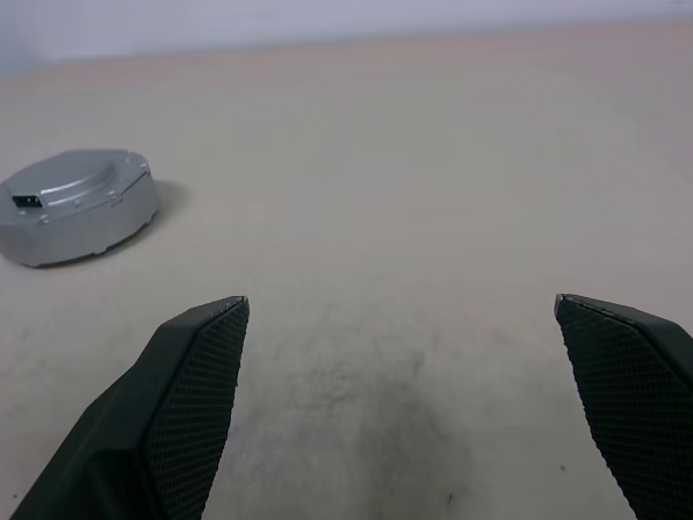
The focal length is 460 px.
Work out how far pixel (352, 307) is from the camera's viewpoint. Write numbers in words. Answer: Nineteen centimetres
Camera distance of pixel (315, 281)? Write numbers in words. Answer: Twenty centimetres
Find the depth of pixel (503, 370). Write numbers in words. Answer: Fifteen centimetres
